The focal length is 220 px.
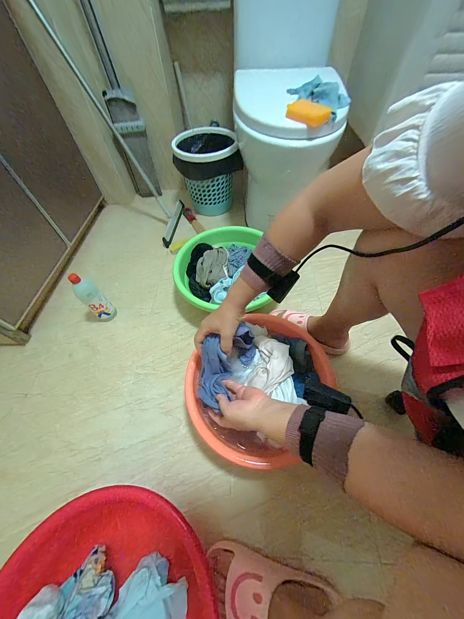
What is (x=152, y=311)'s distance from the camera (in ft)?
2.523

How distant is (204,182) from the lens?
35.39 inches

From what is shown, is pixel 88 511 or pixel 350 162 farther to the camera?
pixel 88 511

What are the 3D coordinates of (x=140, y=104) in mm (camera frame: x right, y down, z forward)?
(-448, -998, 1073)

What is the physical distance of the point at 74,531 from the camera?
0.388 metres

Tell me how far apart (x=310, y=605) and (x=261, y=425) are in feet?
1.032

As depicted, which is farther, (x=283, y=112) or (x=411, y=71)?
(x=283, y=112)

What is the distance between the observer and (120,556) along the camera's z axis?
38.3cm

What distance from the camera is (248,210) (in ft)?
3.366

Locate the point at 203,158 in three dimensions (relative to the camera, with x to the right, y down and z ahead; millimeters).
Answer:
(-106, -554, 806)

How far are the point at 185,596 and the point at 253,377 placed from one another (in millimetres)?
370

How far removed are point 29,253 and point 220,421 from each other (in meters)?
0.901

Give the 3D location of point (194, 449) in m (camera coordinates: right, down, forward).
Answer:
(-0.094, 0.347, 0.544)

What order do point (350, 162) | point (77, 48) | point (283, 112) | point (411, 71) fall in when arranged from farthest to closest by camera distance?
point (283, 112) > point (77, 48) > point (411, 71) > point (350, 162)

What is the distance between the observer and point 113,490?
1.333 feet

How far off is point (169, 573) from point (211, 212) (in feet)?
3.629

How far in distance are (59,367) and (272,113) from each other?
1349 millimetres

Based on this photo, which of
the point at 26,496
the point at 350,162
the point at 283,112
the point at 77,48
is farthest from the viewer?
the point at 283,112

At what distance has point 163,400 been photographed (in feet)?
1.980

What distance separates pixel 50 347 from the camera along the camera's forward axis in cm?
70.3

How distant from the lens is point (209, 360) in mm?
470

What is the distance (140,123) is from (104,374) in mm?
970

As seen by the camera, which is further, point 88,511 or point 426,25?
point 426,25
